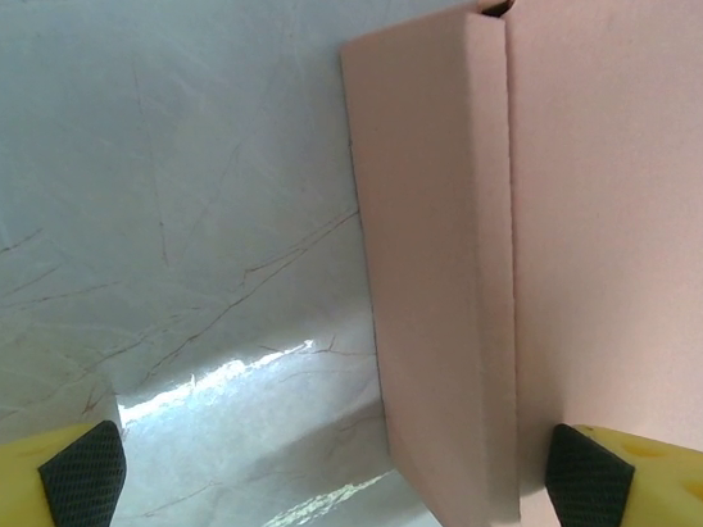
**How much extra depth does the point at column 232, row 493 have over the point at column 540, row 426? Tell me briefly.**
Around 21 mm deeper.

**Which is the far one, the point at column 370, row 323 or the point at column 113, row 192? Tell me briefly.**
The point at column 370, row 323 is more distant.

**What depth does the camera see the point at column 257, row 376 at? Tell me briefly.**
Approximately 106 mm.

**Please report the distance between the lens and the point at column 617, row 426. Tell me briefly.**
About 102 mm from the camera.

